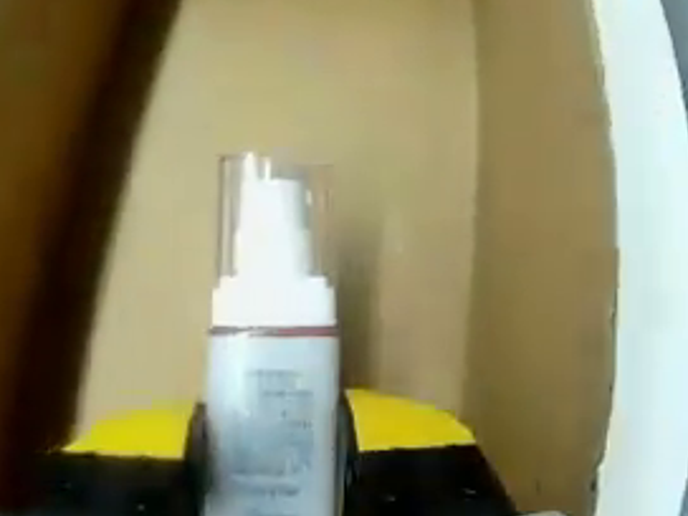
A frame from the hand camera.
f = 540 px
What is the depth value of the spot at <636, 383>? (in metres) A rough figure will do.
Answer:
The spot at <636, 383> lies at roughly 0.18 metres from the camera.
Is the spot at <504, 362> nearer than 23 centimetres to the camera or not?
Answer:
yes
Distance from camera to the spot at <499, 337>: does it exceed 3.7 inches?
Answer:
yes
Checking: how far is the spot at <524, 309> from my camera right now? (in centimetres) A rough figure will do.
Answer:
Seen from the camera, the spot at <524, 309> lies at a depth of 14 centimetres.
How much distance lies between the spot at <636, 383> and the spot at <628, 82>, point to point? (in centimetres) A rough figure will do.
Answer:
Measured point to point, the spot at <636, 383> and the spot at <628, 82> are 13 centimetres apart.
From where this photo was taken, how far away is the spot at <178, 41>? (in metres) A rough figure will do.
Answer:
The spot at <178, 41> is at a depth of 0.19 metres.
